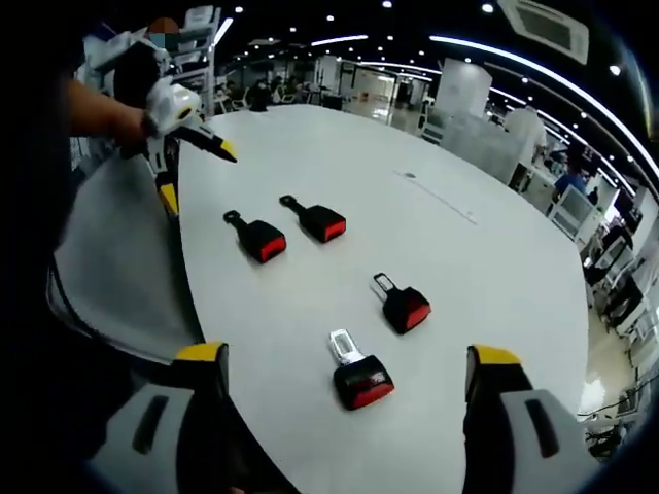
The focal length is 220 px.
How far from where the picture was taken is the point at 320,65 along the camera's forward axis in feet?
13.883

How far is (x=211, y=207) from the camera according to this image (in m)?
0.385

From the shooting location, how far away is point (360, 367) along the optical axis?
0.619 feet

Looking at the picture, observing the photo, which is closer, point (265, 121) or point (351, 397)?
point (351, 397)

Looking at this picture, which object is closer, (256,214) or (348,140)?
(256,214)

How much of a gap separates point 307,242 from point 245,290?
126 mm

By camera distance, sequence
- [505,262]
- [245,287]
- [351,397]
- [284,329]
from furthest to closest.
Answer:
[505,262] → [245,287] → [284,329] → [351,397]

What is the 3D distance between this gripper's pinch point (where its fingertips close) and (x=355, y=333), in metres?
0.122

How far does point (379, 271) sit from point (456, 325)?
0.463 ft

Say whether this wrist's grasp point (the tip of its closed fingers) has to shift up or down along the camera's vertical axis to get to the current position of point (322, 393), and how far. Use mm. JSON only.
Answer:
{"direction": "down", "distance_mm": 82}

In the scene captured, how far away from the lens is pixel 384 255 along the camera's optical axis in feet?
1.119

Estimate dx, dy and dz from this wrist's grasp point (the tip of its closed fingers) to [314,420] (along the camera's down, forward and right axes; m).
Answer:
(0.102, 0.039, -0.026)

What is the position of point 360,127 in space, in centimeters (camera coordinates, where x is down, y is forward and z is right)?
(-69.8, 106.9, 13.2)

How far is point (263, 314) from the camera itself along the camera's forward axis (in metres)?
0.243

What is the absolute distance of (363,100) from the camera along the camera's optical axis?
4921mm

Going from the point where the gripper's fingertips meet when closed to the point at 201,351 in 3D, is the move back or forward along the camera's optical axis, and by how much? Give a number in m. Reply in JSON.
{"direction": "back", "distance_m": 0.043}

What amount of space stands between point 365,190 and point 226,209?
1.016 ft

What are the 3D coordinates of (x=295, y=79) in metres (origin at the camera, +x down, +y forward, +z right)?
(-4.460, 4.248, -1.091)

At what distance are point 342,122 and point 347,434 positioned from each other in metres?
1.326

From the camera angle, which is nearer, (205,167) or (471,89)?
(205,167)

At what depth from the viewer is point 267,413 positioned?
0.162m

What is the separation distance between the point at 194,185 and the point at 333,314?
0.472 m

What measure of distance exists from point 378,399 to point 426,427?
0.068m

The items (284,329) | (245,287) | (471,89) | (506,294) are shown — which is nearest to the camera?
(284,329)

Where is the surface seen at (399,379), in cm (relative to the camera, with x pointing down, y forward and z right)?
(14.1, 20.4, 6.8)

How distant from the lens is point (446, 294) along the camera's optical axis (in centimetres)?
29.7

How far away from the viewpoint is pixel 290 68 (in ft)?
13.322
